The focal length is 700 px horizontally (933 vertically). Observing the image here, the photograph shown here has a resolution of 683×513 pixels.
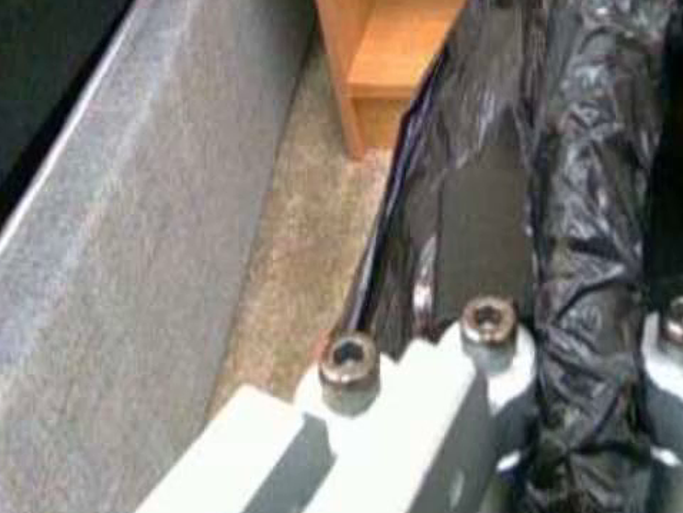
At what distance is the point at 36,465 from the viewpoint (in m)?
0.39

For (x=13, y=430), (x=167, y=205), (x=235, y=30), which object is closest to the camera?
(x=13, y=430)

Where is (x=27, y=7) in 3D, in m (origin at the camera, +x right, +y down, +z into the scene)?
(-0.177, -0.109, 0.433)

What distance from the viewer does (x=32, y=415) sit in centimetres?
39.1

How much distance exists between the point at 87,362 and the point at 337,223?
0.843 feet

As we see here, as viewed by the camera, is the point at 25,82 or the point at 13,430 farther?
the point at 25,82

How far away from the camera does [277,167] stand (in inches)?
27.16

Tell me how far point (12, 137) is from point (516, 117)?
14.83 inches

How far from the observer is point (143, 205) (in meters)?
0.47

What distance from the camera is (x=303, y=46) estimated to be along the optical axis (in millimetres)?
763

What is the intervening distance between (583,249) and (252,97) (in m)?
0.56

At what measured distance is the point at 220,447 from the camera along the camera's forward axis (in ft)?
0.27

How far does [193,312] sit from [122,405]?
3.49 inches

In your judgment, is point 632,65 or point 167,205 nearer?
point 632,65

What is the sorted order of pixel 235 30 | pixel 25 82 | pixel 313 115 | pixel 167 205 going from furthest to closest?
pixel 313 115
pixel 235 30
pixel 167 205
pixel 25 82

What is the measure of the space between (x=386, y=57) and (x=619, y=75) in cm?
54.9

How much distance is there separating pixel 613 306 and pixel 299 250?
1.769 ft

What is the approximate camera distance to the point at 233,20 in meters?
0.59

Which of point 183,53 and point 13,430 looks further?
point 183,53

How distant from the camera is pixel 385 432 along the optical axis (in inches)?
3.18

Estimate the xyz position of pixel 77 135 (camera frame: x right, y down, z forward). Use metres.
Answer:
(-0.158, -0.057, 0.463)

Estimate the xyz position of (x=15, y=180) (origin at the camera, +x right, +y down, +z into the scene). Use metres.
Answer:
(-0.183, -0.034, 0.442)

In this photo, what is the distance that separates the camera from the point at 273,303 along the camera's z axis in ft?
1.98
